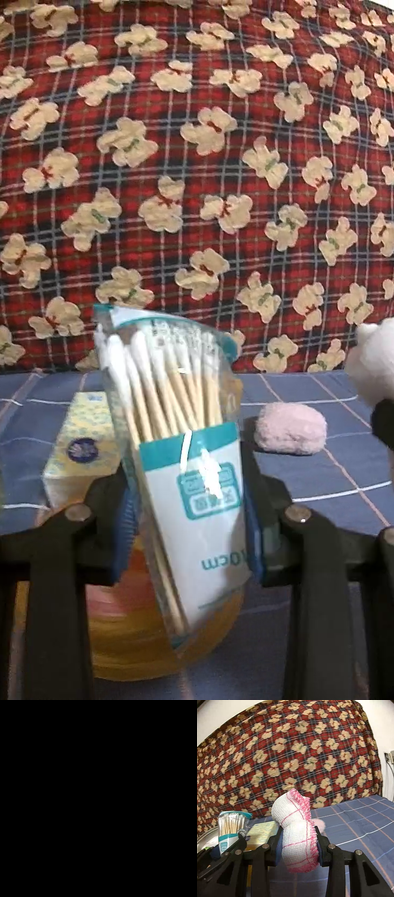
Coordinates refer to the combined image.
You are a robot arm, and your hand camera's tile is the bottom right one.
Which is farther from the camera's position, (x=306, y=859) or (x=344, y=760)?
(x=344, y=760)

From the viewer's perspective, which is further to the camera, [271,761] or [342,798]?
[342,798]

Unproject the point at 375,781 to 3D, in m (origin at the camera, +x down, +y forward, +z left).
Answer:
(-0.121, 0.434, -0.515)

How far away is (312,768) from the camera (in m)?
0.448

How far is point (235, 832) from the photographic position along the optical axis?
122mm

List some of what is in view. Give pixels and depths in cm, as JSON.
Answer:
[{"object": "blue checked desk", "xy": [372, 821], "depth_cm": 24.4}]

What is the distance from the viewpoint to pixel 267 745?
399mm

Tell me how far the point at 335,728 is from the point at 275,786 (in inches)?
19.01

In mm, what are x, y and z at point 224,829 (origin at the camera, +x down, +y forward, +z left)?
(50, 118, 121)

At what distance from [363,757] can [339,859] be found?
0.606 meters

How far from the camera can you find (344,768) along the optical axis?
0.441m

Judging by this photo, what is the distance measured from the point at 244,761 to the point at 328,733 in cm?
47.3

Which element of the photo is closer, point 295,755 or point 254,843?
point 254,843

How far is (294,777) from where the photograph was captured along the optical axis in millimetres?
454

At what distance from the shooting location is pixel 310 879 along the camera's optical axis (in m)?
0.131

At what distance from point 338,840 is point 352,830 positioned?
64 millimetres

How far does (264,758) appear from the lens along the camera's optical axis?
415 mm

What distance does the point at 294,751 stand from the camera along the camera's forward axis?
41.9 cm
